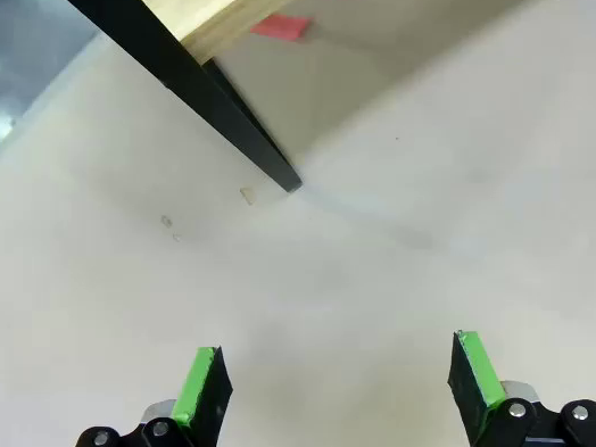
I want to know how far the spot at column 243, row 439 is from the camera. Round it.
Roughly 24 cm
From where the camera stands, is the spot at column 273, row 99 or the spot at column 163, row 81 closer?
The spot at column 163, row 81
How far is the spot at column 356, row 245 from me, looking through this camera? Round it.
Roughly 24 cm
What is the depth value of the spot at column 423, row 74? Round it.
Roughly 25 cm
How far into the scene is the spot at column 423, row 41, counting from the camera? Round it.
Roughly 25 cm
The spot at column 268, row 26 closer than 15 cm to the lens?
No
